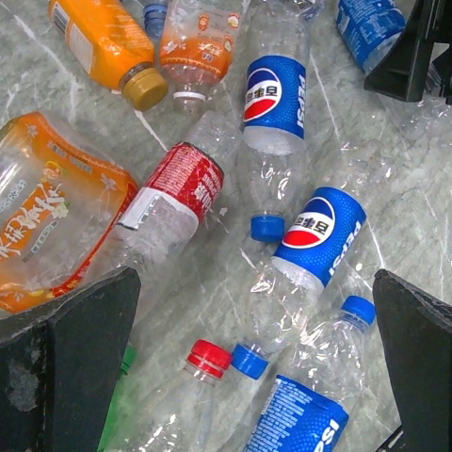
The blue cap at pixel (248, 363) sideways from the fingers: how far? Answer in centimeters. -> 1.2 centimeters left.
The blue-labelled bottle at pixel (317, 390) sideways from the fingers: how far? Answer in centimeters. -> 4.5 centimeters right.
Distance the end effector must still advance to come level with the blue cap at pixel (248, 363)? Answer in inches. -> About 1.5 inches, forward only.
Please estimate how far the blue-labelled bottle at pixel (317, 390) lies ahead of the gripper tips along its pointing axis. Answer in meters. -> 0.028 meters or so.
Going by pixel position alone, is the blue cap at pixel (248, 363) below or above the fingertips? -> The blue cap at pixel (248, 363) appears below the fingertips in the image.
